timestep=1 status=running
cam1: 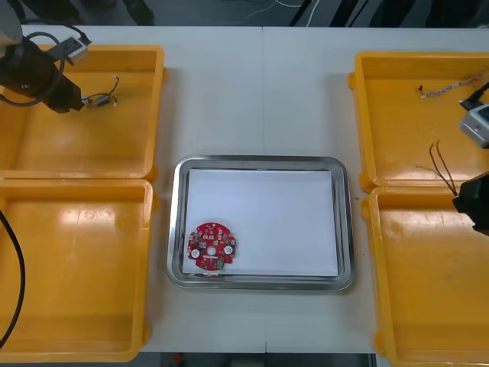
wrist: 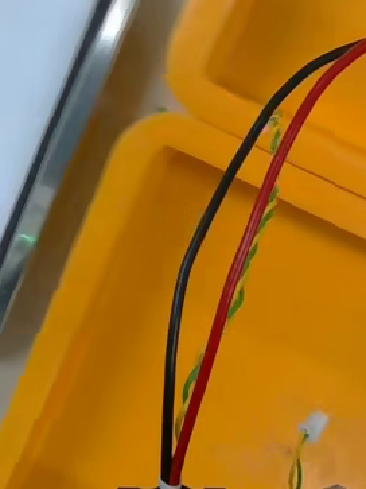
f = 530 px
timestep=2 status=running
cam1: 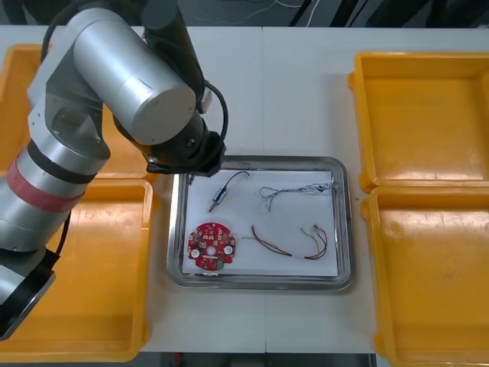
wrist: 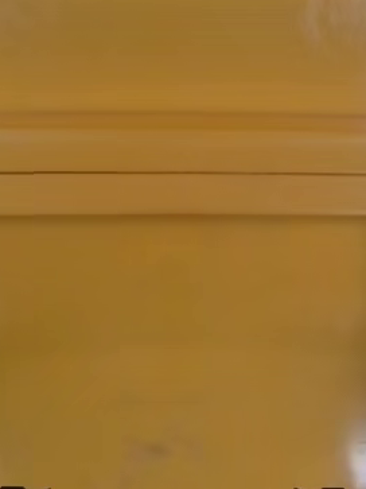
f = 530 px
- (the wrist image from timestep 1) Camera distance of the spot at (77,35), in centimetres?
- 27.9 centimeters
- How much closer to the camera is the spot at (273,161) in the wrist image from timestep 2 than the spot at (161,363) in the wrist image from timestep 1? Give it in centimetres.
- 13.0 centimeters
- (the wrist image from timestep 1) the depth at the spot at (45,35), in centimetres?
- 28.0 centimeters
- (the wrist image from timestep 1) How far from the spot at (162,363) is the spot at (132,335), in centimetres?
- 2.4 centimeters
